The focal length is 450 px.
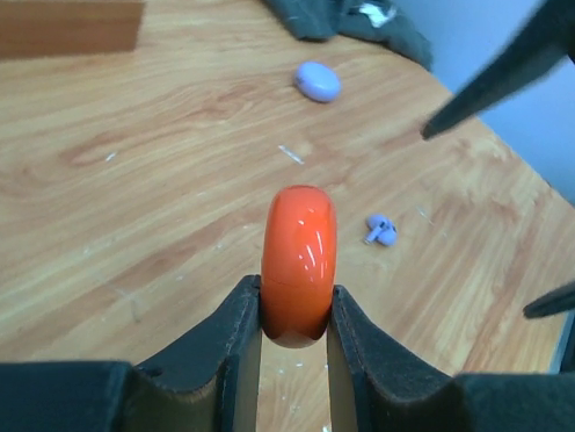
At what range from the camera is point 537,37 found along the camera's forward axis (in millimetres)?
156

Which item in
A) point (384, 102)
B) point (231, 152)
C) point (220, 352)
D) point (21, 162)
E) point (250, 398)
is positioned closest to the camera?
point (220, 352)

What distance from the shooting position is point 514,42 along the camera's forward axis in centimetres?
16.1

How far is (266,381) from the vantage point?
10.50 inches

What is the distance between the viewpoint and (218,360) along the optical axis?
81 millimetres

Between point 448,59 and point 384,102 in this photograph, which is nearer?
point 384,102

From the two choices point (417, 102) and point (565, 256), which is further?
point (417, 102)

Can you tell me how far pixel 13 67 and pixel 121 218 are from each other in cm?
14.4

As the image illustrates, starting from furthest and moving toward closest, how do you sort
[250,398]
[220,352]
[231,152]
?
[231,152] → [250,398] → [220,352]

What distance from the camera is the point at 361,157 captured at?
458 mm

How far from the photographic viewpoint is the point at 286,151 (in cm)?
41.0

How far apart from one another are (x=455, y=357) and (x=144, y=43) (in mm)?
377

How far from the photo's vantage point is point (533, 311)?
16.8 centimetres

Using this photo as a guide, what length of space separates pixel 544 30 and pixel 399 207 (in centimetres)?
28.8

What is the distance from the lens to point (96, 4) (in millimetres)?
340

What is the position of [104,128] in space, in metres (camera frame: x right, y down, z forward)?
(-0.132, -0.063, 0.331)

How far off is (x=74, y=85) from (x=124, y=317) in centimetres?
19.2

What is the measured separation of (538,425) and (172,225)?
0.954 ft

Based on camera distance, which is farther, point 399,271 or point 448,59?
point 448,59

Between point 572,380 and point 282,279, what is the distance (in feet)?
0.28

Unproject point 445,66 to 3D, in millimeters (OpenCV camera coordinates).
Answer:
(262, -246, 752)

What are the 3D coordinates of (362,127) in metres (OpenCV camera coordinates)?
(0.081, -0.096, 0.496)

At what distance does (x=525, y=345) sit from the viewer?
39.4 cm
